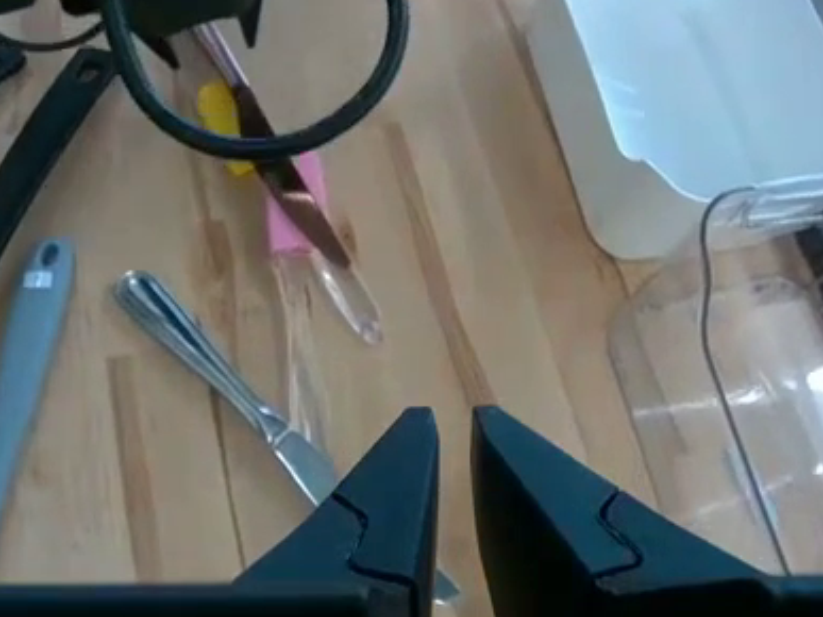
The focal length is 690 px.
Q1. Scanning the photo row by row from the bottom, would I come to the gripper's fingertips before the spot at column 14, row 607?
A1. no

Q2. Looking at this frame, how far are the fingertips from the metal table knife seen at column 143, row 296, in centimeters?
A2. ~26.1 cm

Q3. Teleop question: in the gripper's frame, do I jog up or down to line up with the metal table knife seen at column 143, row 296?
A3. down

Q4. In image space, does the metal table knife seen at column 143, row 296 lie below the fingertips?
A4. no

